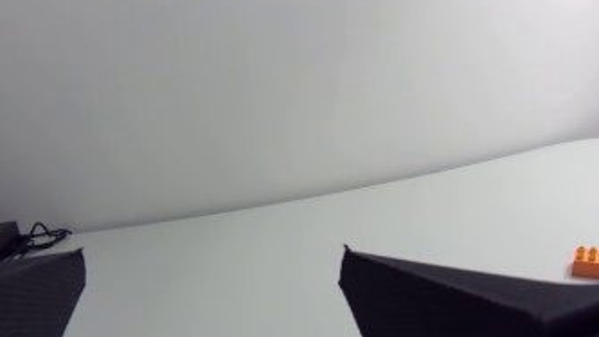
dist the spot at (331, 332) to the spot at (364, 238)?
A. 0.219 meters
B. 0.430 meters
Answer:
A. 0.219 meters
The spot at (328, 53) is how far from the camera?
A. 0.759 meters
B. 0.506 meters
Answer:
A. 0.759 meters
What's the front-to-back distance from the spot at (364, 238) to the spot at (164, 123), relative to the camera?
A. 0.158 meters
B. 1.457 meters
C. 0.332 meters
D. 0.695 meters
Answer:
A. 0.158 meters
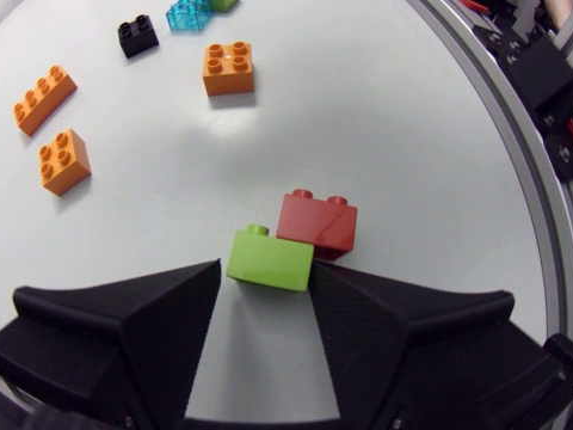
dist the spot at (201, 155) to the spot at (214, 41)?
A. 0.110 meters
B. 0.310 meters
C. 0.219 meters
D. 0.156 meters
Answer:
A. 0.110 meters
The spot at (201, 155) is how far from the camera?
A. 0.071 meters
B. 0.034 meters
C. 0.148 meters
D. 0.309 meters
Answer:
C. 0.148 meters
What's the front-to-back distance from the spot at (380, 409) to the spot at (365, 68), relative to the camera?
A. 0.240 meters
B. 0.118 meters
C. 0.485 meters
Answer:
B. 0.118 meters
